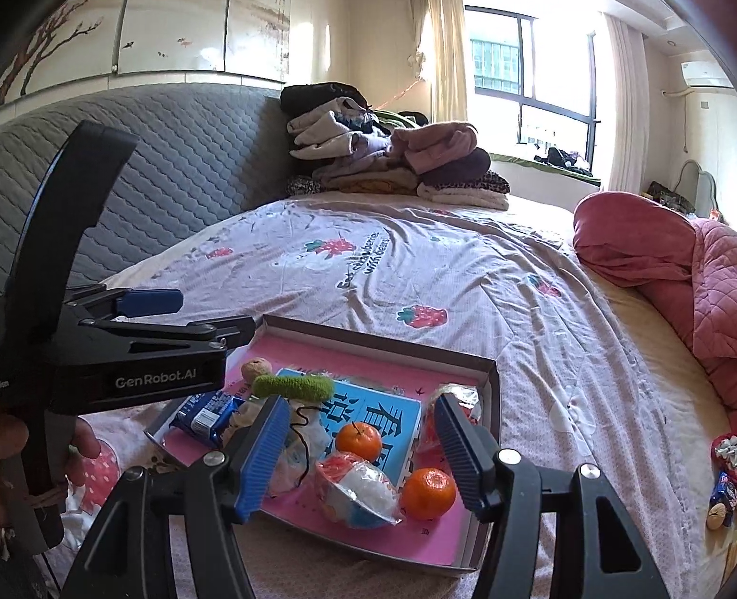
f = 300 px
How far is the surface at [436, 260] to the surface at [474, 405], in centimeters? Around 39.7 cm.
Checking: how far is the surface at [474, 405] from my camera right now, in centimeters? Depth: 22.0 cm.
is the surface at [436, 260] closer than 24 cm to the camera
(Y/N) N
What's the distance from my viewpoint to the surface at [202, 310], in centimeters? That's 42.7 cm.
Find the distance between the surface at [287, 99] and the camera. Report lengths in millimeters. The surface at [287, 99] sits about 1189 mm away.
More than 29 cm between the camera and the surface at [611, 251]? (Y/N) Y
